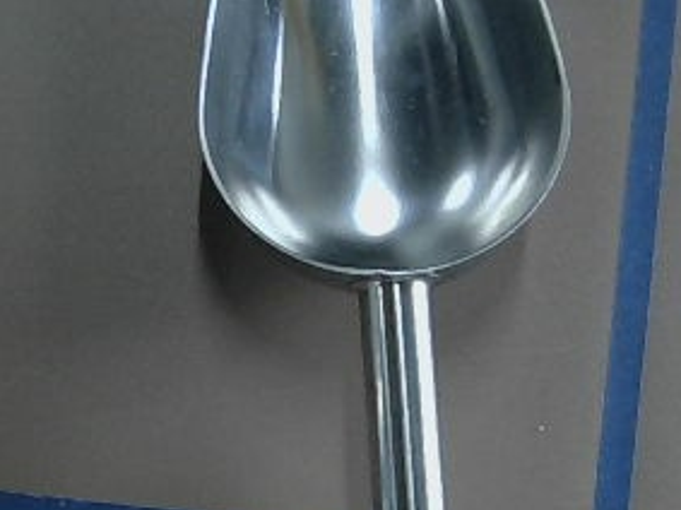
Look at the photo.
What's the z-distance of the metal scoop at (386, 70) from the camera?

32.0 centimeters.

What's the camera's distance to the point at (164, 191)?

33.7 centimeters.

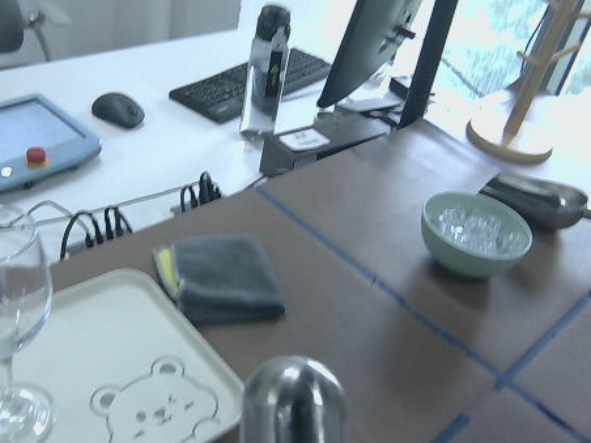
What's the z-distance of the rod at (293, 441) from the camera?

12.5 centimeters.

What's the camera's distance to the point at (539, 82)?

105.4 centimeters.

